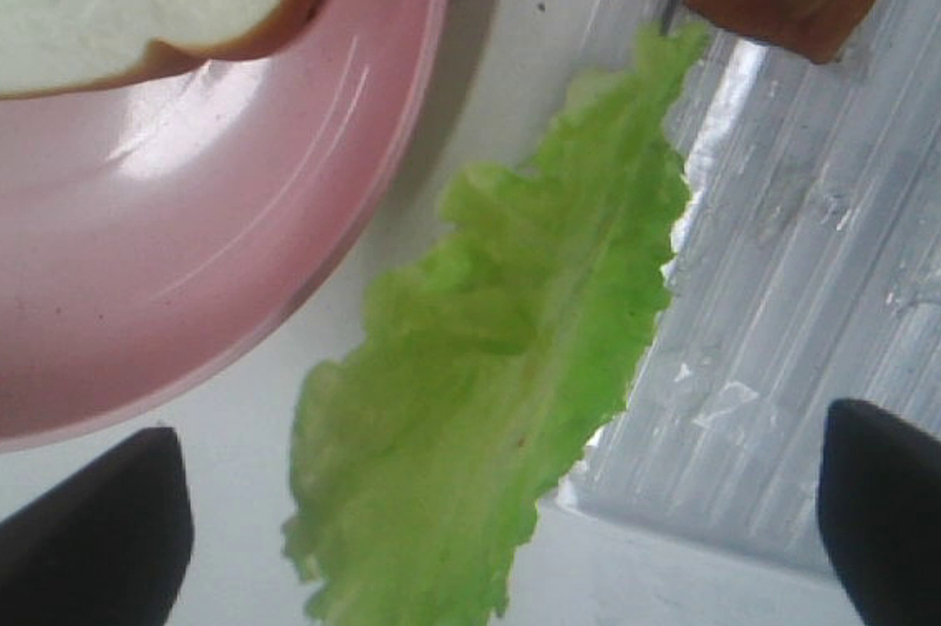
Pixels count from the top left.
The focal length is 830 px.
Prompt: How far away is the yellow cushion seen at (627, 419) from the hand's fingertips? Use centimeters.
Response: This image doesn't seem to have a yellow cushion in it.

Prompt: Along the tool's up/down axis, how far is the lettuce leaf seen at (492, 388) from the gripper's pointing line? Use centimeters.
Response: up 0.9 centimeters

